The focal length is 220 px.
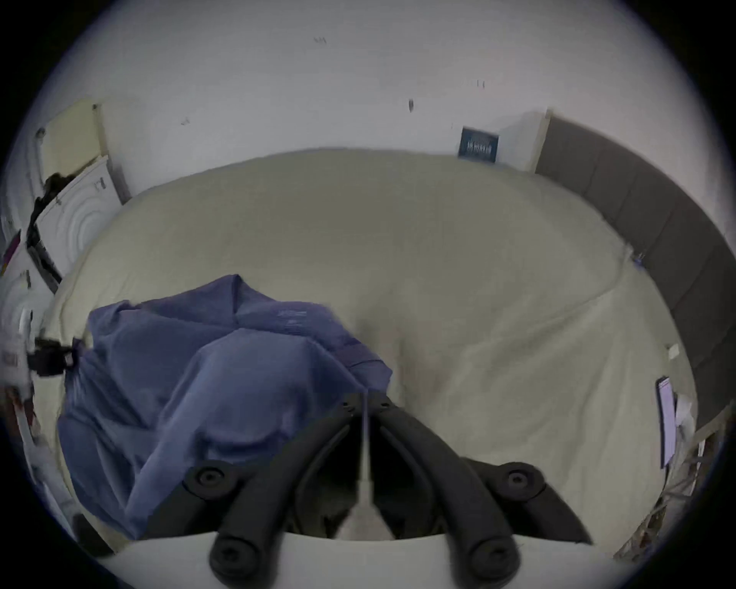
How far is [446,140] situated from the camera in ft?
2.312

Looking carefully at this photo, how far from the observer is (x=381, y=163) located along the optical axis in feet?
1.440

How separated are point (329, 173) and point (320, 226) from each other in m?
0.208

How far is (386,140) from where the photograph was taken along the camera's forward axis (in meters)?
0.720

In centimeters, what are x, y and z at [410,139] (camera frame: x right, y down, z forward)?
(16.7, -61.7, 71.1)

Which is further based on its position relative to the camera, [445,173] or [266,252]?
[445,173]

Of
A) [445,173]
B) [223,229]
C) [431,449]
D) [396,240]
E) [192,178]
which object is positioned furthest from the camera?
[192,178]

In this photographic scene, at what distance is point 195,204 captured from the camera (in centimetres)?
36.8

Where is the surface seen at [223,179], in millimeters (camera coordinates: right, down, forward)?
(-404, -322, 467)

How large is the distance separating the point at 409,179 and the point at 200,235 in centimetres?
37.8

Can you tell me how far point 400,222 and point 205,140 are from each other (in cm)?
100.9

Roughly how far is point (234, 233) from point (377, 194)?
8.89 inches

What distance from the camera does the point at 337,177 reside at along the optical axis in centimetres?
38.2

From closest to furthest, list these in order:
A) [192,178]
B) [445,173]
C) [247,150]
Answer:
[445,173]
[192,178]
[247,150]

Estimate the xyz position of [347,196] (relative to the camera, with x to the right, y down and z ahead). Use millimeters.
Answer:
(-33, -155, 321)

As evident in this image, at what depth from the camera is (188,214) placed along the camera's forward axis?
340 millimetres

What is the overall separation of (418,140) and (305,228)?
0.748 meters

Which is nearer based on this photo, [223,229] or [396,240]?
[396,240]

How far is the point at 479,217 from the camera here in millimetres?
291

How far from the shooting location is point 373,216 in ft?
0.922

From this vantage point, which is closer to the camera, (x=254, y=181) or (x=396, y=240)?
(x=396, y=240)

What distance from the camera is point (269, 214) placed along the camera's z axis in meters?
0.297

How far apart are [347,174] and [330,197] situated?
0.368 feet
